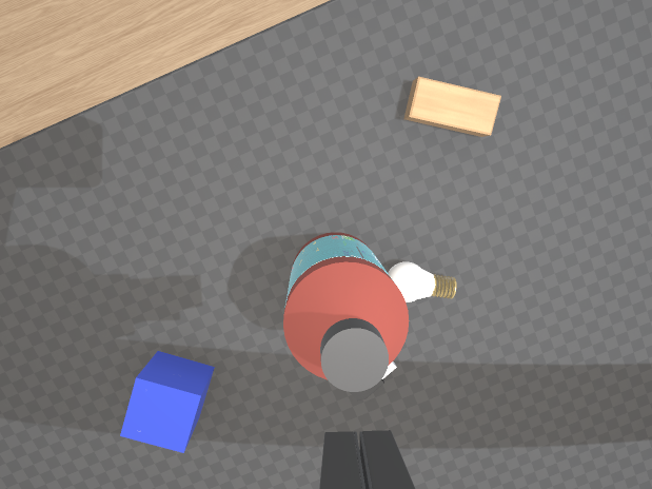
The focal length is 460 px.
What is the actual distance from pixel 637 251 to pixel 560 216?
0.229 ft

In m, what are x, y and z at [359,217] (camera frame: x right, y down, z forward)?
(0.026, -0.020, 0.346)

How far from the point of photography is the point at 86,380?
36.1 cm

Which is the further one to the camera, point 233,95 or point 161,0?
point 161,0

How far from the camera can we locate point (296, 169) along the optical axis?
1.111ft

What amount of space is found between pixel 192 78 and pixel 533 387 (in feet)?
1.180

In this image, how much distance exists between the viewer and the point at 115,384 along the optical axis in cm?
36.2

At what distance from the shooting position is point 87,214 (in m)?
0.339

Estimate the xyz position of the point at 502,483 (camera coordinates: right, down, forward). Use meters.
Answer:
(0.152, 0.205, 0.391)

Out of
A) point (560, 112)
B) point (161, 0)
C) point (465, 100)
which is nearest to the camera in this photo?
point (465, 100)

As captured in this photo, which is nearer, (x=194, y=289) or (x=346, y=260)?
(x=346, y=260)

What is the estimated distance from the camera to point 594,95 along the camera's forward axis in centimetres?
33.7

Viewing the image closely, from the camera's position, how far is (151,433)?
32.1 cm

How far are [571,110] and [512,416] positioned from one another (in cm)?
24.8

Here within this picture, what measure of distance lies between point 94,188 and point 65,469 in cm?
23.4

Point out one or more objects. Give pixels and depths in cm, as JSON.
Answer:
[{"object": "bottle", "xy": [343, 312], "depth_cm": 21.8}, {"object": "bulb", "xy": [420, 282], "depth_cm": 32.8}, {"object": "block", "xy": [166, 402], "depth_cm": 31.7}]

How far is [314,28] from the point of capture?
0.322 metres

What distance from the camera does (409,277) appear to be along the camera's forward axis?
1.071ft
